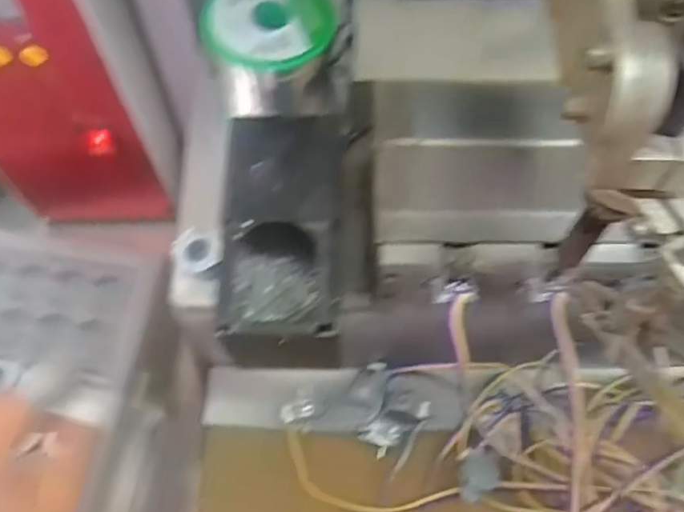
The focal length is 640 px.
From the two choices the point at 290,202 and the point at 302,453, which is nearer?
the point at 290,202

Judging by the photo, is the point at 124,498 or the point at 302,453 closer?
the point at 302,453

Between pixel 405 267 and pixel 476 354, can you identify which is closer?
pixel 405 267

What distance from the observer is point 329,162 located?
0.308 m

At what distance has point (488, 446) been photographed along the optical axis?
40.1 centimetres

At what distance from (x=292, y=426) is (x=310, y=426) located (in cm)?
1.1

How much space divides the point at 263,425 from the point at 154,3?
0.882 feet

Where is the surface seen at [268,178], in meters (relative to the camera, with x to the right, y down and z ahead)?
(-0.034, -0.036, 0.301)

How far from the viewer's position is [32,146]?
45.5 centimetres

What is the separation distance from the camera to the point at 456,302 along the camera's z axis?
0.289 meters

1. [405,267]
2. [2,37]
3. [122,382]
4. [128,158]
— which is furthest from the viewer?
[128,158]

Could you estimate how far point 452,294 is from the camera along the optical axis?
0.950 feet

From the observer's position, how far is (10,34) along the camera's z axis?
0.363 meters

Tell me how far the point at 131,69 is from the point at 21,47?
0.062 meters

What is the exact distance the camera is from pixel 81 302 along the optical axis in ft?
1.571

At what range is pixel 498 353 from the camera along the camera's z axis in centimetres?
43.9

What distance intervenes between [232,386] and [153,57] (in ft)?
0.711

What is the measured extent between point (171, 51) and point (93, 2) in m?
0.071

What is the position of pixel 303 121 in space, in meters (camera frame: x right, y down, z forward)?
(-0.019, -0.067, 0.318)

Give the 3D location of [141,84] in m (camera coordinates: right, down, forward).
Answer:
(-0.129, -0.110, 0.415)

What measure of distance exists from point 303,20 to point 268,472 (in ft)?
0.881

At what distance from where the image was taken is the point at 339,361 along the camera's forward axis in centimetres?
42.0

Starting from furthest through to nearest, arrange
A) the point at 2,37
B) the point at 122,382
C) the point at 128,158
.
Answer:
the point at 128,158
the point at 122,382
the point at 2,37
